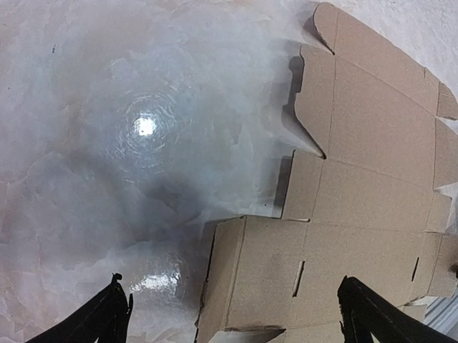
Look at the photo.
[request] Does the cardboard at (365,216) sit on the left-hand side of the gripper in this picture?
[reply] no
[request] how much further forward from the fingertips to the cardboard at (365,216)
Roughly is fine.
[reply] The along-axis distance from the fingertips to the cardboard at (365,216) works out to 10 cm.
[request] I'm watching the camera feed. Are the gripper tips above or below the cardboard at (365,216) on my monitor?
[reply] The gripper tips appear below the cardboard at (365,216) in the shot.
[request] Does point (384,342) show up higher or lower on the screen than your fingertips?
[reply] Point (384,342) is lower in the photo.
